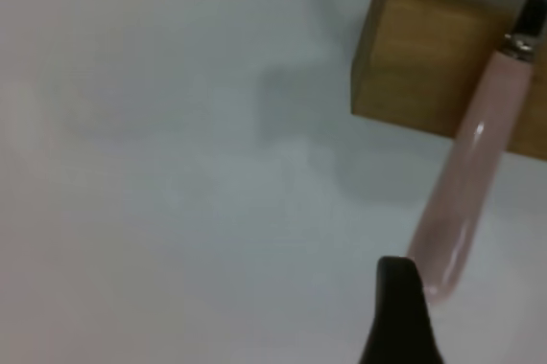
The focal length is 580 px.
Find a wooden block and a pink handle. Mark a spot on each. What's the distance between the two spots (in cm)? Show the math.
Wooden block: at (436, 23), depth: about 13.3 cm
Pink handle: at (439, 246), depth: about 13.8 cm
Offset across the image: about 5.2 cm
Depth offset = 13.8 - 13.3 = 0.5 cm
Straight-line distance = sqrt(offset across the image^2 + depth offset^2) = sqrt(5.2^2 + 0.5^2) = 5.2 cm
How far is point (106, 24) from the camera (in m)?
0.165
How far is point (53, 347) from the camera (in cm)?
21.9
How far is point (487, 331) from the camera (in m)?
0.203
